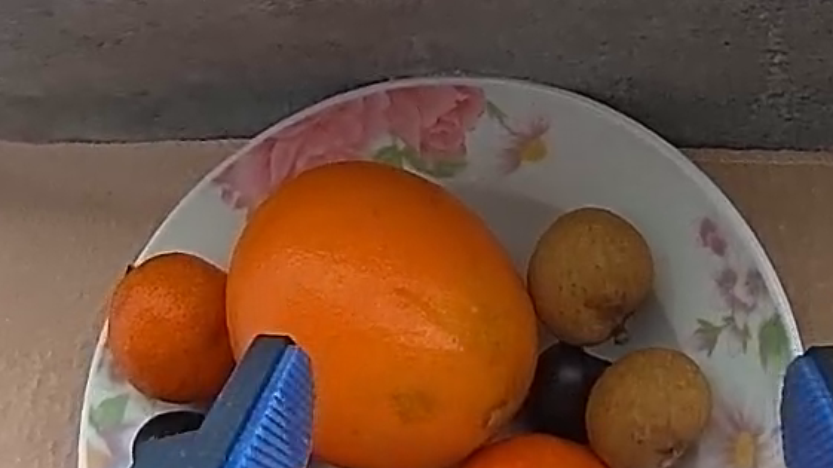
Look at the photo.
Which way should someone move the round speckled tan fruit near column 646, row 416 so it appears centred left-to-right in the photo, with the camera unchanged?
left
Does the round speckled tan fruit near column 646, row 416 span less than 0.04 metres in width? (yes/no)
yes
